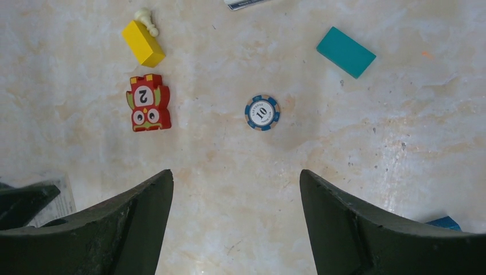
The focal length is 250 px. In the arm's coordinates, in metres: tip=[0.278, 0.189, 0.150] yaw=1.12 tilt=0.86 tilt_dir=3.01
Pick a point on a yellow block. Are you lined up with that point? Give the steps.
Yellow block: at (145, 48)
Going straight down, the gripper lands at: (281, 150)
Offset right in the image ~ -0.157 m
Offset up in the image ~ 0.118 m
Image right, in the arm's axes = (cos(yaw), sin(yaw)) = (cos(1.12), sin(1.12)) = (0.436, 0.900)
Image up, in the arm's axes = (-sin(yaw), cos(yaw)) = (-0.900, 0.436)
Move = offset right * image right + offset up * image up = -0.157 * (0.436, 0.900) + 0.118 * (-0.900, 0.436) = (-0.175, -0.090) m
New position = tip + move = (0.278, 0.189) + (-0.175, -0.090) = (0.103, 0.099) m
Distance to move = sqrt((-0.175)**2 + (-0.090)**2) = 0.197 m
Lined up (within 0.02 m)? 0.197 >= 0.02, so no
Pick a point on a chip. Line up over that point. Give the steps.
Chip: at (262, 110)
Going straight down, the gripper lands at: (281, 150)
Offset right in the image ~ -0.021 m
Offset up in the image ~ 0.044 m
Image right, in the arm's axes = (cos(yaw), sin(yaw)) = (cos(1.12), sin(1.12)) = (0.436, 0.900)
Image up, in the arm's axes = (-sin(yaw), cos(yaw)) = (-0.900, 0.436)
Move = offset right * image right + offset up * image up = -0.021 * (0.436, 0.900) + 0.044 * (-0.900, 0.436) = (-0.049, 0.000) m
New position = tip + move = (0.278, 0.189) + (-0.049, 0.000) = (0.229, 0.189) m
Distance to move = sqrt((-0.049)**2 + 0.000**2) = 0.049 m
Lined up before the move (within 0.02 m)? 0.049 >= 0.02, so no
